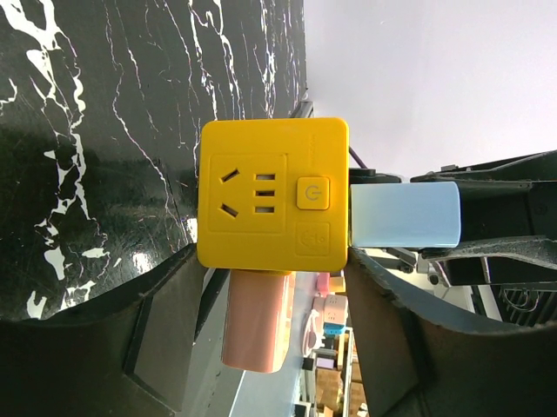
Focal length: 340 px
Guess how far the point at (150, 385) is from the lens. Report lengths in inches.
The depth is 3.3 inches.
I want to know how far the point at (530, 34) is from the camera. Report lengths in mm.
Somewhere near 567 millimetres.
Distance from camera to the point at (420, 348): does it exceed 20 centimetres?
no
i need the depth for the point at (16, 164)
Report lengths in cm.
It's about 11.6 centimetres away.
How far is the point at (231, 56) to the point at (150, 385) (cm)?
Looks like 27.8 centimetres.
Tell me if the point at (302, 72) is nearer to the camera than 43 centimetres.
no
